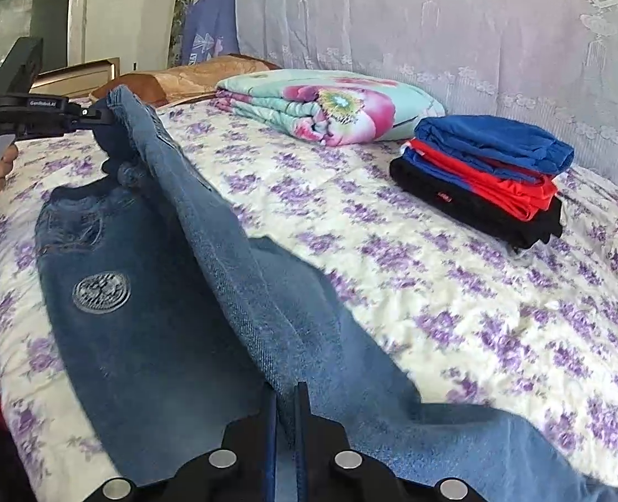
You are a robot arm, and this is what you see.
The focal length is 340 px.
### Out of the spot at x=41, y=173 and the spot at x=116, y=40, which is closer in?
That's the spot at x=41, y=173.

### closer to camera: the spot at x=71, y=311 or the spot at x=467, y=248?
The spot at x=71, y=311 is nearer the lens.

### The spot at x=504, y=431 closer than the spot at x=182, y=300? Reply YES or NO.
YES

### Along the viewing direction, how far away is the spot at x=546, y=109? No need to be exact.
The depth is 24 inches.

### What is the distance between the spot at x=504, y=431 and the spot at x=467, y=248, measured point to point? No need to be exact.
It comes to 12 inches.

